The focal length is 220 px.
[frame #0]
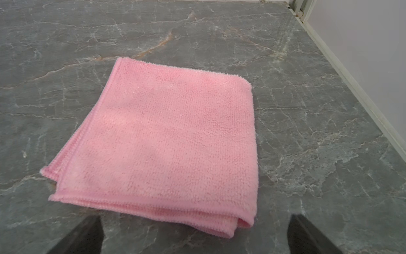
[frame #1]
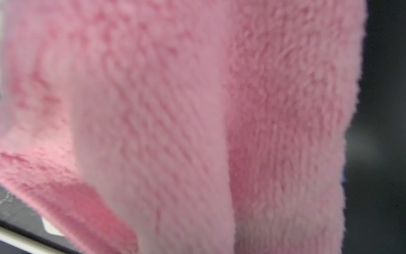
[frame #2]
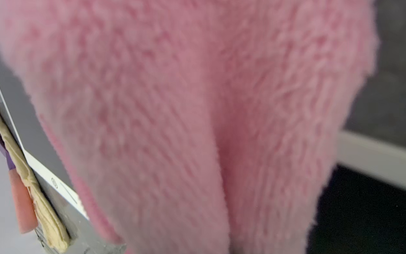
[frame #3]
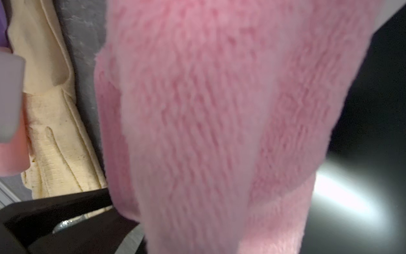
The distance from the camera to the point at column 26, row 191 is 0.253 metres.
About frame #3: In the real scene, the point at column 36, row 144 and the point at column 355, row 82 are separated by 0.225 metres, point to point.
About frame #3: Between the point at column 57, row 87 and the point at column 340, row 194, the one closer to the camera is the point at column 340, row 194.
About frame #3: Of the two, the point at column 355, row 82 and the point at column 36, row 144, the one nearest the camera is the point at column 355, row 82.
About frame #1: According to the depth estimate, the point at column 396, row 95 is 0.071 metres from the camera.
